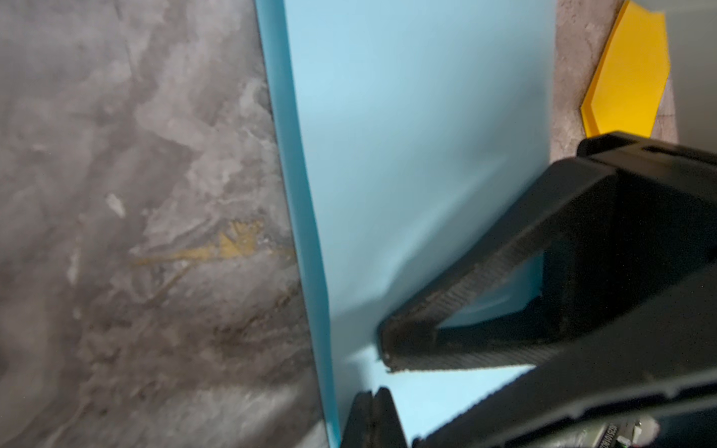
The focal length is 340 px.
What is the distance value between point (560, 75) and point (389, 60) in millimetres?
141

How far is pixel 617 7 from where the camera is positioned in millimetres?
214

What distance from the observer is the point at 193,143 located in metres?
0.07

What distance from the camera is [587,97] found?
0.20m

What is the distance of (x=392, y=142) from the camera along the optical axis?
0.283 ft

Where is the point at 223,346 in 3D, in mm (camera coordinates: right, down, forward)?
(-30, 26, 79)

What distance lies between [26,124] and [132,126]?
1.4cm

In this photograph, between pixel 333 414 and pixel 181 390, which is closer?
pixel 181 390

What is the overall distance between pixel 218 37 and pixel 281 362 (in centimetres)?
7.2

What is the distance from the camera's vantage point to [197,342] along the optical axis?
0.07m

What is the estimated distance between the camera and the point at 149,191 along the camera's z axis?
6.6 centimetres

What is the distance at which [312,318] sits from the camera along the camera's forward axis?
93 mm

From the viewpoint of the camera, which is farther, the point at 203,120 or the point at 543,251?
the point at 543,251

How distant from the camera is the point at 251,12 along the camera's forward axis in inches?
2.79

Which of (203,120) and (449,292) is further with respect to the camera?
(449,292)

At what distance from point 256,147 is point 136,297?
36 millimetres

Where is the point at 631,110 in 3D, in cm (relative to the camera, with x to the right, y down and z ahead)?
(19.9, -7.8, 23.5)

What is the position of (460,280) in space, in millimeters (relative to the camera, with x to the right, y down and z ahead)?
(28, 14, 91)

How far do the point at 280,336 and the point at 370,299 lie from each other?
2.5 cm

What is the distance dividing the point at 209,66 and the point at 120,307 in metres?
0.05

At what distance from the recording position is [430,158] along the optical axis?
9.0cm
